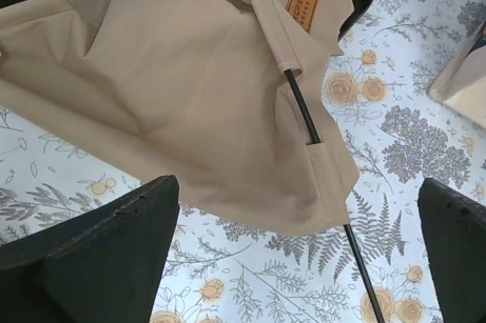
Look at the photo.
Looking at the image, is the tan fabric at (155, 72) situated on the gripper's left or right?
left
If the end effector travels 10cm straight along where it's pointed, does it stop short of the tan fabric at (155, 72)?
Yep
